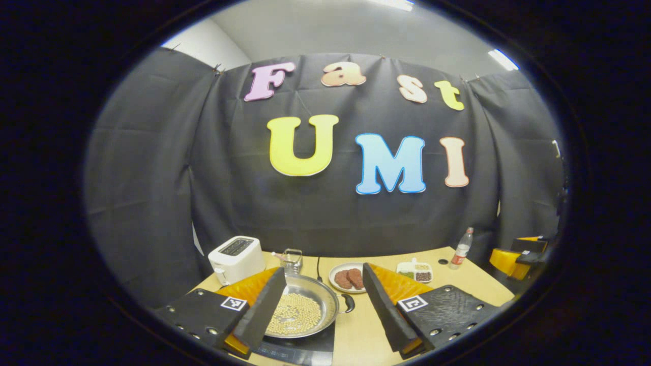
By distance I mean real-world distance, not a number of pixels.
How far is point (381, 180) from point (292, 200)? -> 37.9 centimetres
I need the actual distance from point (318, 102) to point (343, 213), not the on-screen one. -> 54.0 centimetres
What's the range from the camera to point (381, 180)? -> 64.1 centimetres
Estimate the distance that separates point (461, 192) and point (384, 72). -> 80.0 centimetres
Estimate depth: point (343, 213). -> 64.9 centimetres
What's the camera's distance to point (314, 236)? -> 66.3 centimetres
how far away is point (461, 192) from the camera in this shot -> 62.8 centimetres
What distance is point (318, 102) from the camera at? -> 61.2 centimetres
